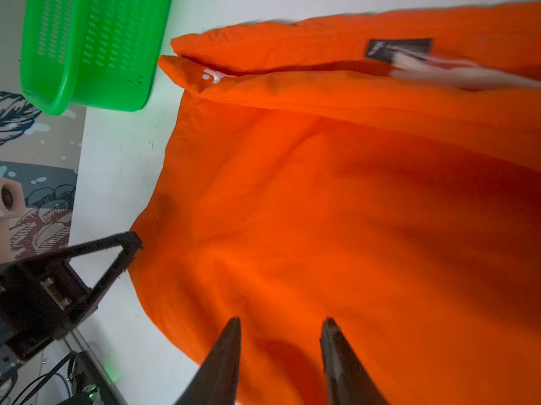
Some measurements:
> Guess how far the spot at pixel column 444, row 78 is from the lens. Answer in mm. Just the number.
123
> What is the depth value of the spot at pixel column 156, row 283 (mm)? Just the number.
270
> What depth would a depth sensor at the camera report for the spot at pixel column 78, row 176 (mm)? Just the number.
493
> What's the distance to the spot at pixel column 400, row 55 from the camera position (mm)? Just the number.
140
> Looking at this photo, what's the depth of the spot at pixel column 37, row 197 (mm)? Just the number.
506
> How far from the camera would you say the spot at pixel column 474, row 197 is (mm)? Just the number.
115
